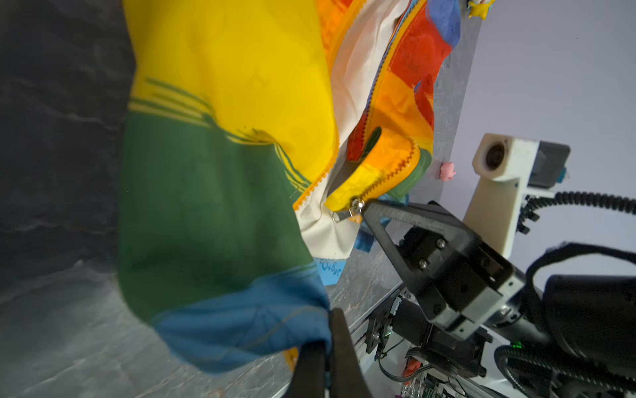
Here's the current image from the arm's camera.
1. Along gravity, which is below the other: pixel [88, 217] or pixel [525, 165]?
Pixel [88, 217]
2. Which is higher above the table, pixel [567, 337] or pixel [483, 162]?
Pixel [567, 337]
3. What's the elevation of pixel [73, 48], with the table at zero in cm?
0.0 cm
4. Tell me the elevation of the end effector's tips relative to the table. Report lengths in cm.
7.4 cm
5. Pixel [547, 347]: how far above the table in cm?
17.8 cm
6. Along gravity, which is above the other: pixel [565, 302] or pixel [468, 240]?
Pixel [565, 302]
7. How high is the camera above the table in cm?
12.0 cm
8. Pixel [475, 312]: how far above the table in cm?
12.4 cm
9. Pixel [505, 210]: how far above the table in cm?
12.6 cm
